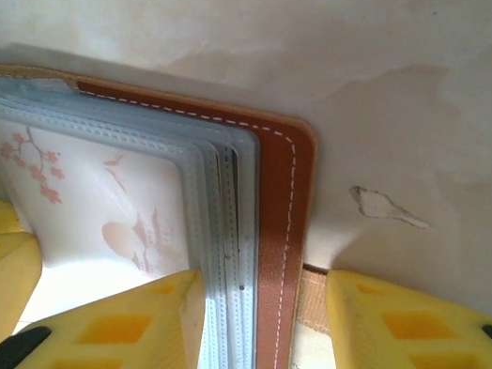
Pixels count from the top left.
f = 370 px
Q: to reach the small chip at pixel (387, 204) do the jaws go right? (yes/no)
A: yes
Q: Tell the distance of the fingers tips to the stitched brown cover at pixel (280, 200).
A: 2.8 cm
